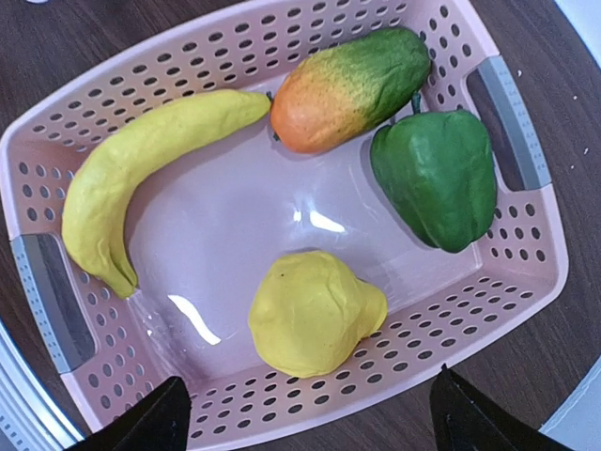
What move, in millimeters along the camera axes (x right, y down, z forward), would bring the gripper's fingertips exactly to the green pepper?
(65, -84, 62)

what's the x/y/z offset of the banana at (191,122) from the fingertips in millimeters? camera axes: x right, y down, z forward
(-60, -106, 59)

